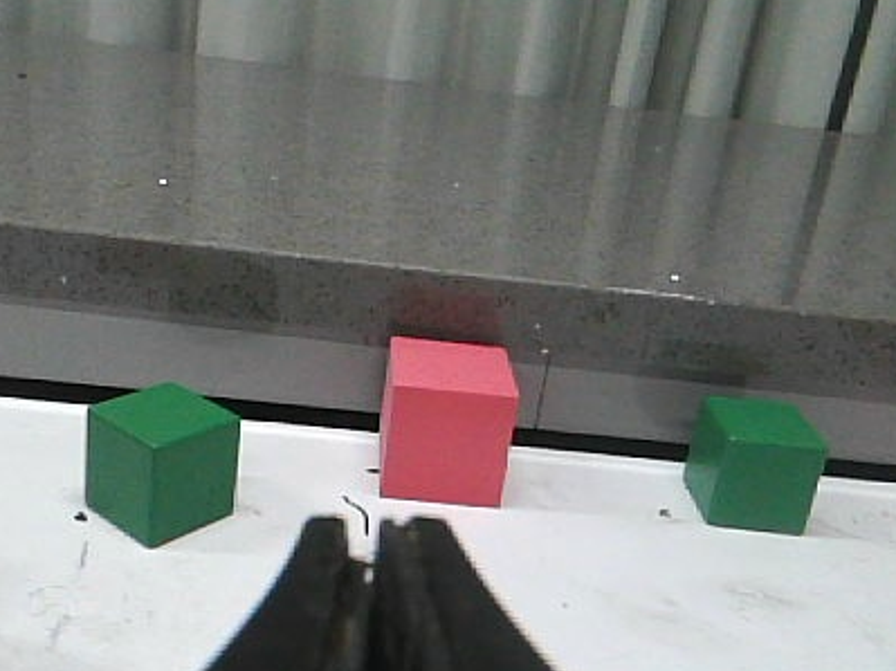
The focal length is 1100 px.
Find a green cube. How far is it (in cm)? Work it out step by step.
Pixel: (755, 465)
Opposite edges: (688, 455), (824, 472)
Span in the image = √((824 − 688)² + (472 − 455)²) = 137 px
Real span ≈ 6.6 cm
Depth = focal length × real span ÷ span in the image = 1100 × 6.6 ÷ 137 = 53.0 cm
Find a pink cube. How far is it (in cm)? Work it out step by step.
Pixel: (448, 423)
Opposite edges: (440, 501), (456, 342)
Span in the image = √((456 − 440)² + (501 − 342)²) = 160 px
Real span ≈ 8.0 cm
Depth = focal length × real span ÷ span in the image = 1100 × 8.0 ÷ 160 = 55.0 cm
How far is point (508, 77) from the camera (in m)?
1.168
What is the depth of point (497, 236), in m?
0.627
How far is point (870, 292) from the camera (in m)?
0.611
